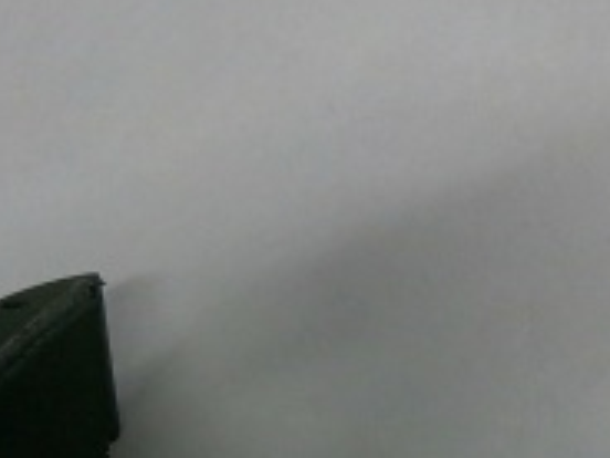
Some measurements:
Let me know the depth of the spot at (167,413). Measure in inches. about 4.1 inches
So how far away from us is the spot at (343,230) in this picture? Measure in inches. about 5.4 inches
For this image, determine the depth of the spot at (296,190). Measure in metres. about 0.140 metres
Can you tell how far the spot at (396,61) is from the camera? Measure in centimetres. about 15.1 centimetres
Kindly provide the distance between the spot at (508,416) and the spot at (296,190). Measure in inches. about 2.3 inches
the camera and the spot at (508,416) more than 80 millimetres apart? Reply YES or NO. YES
